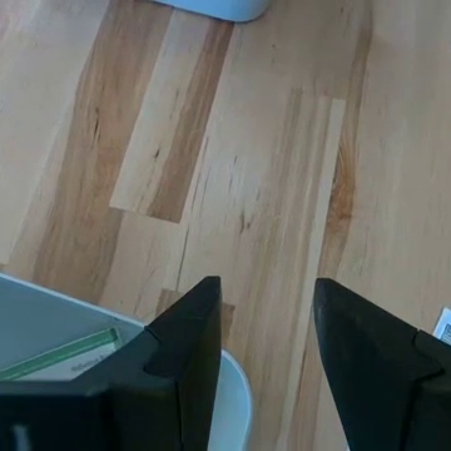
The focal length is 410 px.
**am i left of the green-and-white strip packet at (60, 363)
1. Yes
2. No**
2

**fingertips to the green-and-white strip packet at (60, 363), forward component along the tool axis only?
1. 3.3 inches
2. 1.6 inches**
1

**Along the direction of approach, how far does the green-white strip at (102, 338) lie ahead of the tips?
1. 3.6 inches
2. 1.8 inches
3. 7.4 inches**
1

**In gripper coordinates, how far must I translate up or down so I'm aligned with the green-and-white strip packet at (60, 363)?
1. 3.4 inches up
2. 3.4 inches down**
2

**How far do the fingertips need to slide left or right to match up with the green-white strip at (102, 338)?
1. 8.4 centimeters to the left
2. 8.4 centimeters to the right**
1

